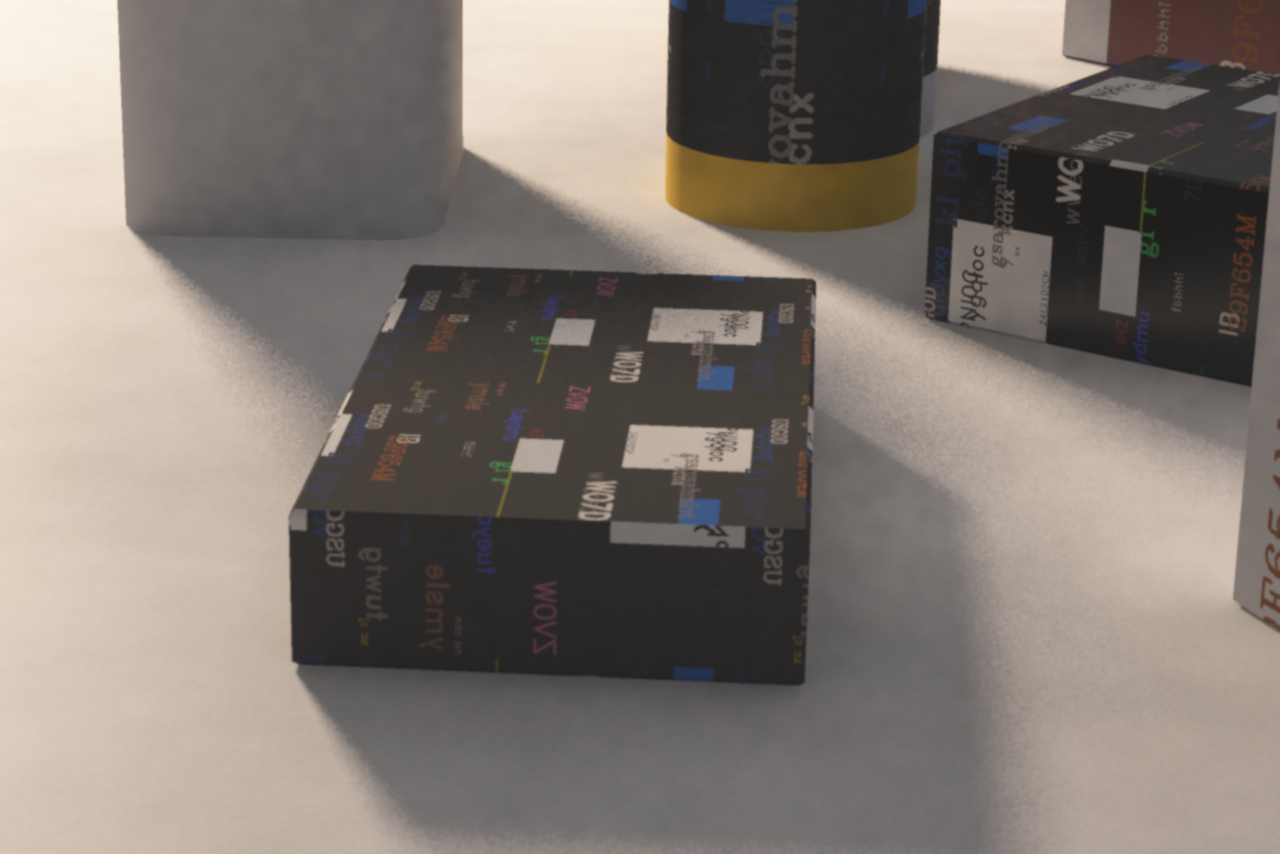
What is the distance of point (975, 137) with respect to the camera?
0.566m

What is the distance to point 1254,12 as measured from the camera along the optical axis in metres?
0.770

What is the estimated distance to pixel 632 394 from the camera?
46.2cm

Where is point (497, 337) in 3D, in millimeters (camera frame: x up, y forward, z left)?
(15, 489, 23)

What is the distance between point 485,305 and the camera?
506 mm

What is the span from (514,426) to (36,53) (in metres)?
0.392

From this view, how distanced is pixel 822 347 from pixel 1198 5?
262 mm

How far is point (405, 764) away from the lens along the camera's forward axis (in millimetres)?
391

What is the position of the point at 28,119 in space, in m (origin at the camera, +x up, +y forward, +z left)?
(0.075, 0.726, 0.149)

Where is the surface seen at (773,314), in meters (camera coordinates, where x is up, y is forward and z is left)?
(0.019, 0.504, -0.023)

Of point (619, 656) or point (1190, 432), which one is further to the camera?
point (1190, 432)

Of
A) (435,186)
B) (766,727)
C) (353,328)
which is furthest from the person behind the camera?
(435,186)

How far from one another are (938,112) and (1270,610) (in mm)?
331

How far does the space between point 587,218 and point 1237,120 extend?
145mm

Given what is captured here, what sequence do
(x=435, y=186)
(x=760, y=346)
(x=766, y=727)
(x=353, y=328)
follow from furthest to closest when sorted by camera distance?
(x=435, y=186), (x=353, y=328), (x=760, y=346), (x=766, y=727)

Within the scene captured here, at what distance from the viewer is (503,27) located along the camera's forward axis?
841 millimetres

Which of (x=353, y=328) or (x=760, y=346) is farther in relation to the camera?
(x=353, y=328)

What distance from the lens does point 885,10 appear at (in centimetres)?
63.2

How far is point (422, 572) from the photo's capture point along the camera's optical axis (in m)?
0.414

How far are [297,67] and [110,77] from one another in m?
0.169

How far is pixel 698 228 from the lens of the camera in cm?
64.3

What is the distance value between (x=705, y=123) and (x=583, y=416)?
20.2cm
